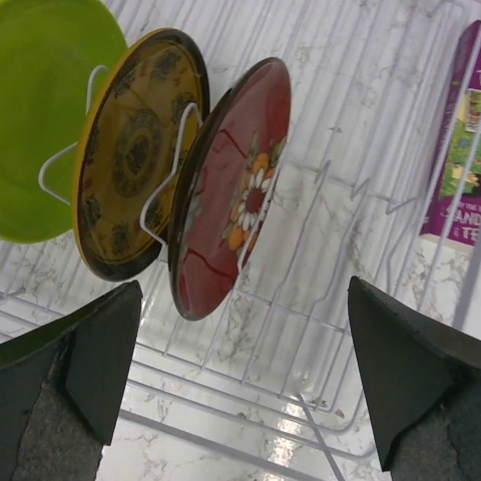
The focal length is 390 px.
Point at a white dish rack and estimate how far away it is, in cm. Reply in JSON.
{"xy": [269, 366], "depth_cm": 31.4}
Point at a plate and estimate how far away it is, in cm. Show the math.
Pixel: (226, 174)
Endpoints: (187, 319), (259, 63)
Apparent span = sqrt((259 - 187)^2 + (319 - 63)^2) = 266 px
Physical span: about 13.8 cm
Distance = focal length * physical span / apparent span = 390 * 13.8 / 266 = 20.2 cm
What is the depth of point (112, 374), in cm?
11.9
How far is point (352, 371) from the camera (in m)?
0.32
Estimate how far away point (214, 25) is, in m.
0.33
